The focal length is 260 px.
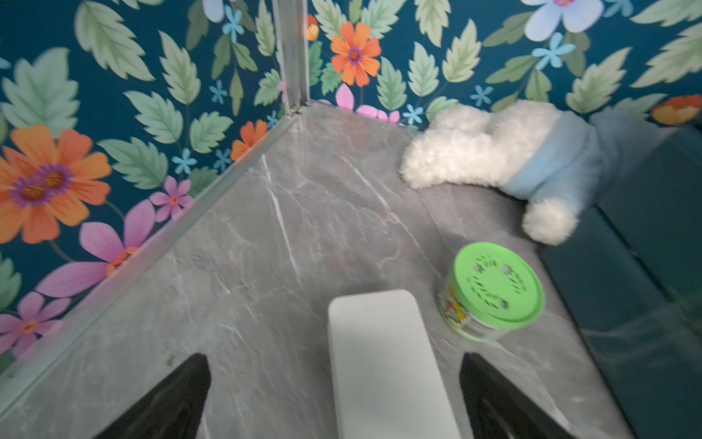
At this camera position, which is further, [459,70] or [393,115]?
[393,115]

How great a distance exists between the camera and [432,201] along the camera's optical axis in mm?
339

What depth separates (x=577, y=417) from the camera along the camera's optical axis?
0.684 feet

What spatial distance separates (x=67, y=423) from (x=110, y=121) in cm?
24.9

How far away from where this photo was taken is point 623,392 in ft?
0.673

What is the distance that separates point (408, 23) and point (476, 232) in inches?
11.88

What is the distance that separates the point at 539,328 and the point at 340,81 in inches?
17.67

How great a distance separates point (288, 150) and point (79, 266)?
0.272 meters

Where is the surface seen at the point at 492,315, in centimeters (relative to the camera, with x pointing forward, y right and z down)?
(20.1, 10.6, 6.8)

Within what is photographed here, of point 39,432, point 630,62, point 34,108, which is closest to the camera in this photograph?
point 39,432

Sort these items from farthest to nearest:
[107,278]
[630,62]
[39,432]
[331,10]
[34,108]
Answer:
1. [331,10]
2. [630,62]
3. [107,278]
4. [34,108]
5. [39,432]

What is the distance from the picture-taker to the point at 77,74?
0.727 ft

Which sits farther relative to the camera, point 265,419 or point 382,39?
point 382,39

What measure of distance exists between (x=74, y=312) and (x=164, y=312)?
8.6cm

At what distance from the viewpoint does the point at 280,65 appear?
0.452m

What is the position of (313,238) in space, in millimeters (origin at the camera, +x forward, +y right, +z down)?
(291, -44, 21)

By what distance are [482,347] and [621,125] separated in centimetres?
25.7

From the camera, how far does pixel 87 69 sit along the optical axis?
22.7 centimetres

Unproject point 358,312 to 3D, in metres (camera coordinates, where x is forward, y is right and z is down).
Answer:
(0.190, 0.005, 0.064)

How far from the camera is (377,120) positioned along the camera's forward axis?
1.484 ft

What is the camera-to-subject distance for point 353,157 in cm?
38.7

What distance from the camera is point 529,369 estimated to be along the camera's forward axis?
227 millimetres
